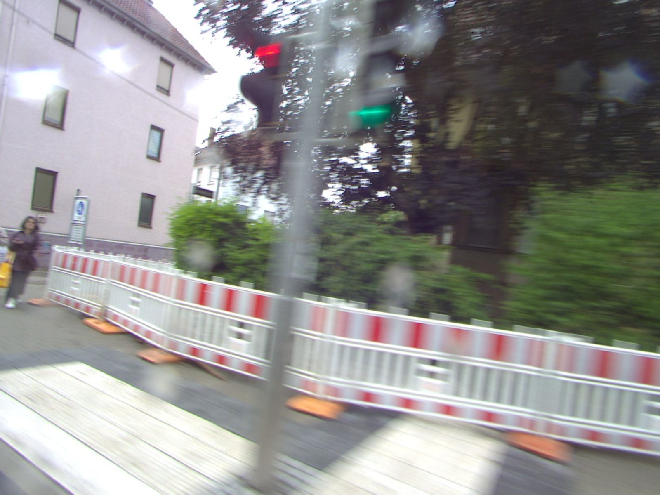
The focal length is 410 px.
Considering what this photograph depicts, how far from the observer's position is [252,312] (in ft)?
14.6

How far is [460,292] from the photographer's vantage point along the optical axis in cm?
519

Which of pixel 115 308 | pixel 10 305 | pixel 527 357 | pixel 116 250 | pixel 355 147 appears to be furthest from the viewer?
pixel 116 250

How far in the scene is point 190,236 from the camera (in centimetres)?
806

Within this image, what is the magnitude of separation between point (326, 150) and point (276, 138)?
40 cm

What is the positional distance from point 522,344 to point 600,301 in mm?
1409

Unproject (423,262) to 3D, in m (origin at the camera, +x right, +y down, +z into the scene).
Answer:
(1.28, 0.20, 5.59)

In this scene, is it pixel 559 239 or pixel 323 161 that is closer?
pixel 323 161

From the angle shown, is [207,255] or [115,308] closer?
[115,308]

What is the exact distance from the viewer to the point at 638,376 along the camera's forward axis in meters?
3.81

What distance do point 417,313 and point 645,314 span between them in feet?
8.04

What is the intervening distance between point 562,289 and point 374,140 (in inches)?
134

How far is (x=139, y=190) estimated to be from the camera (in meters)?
19.1

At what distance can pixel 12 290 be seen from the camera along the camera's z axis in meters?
6.89

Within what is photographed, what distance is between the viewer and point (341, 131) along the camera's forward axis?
2.46 m

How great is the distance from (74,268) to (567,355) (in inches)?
295

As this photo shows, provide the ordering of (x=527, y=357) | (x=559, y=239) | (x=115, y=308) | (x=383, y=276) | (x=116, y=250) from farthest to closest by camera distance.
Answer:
(x=116, y=250) → (x=115, y=308) → (x=383, y=276) → (x=559, y=239) → (x=527, y=357)

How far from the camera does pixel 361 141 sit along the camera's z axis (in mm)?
2453

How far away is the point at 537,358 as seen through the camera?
3.90 metres

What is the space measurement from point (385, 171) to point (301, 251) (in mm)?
5719

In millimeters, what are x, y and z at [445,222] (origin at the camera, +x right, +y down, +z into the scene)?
(2055, -425, 7312)

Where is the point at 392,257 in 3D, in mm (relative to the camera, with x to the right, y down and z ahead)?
(873, 128, 5719)
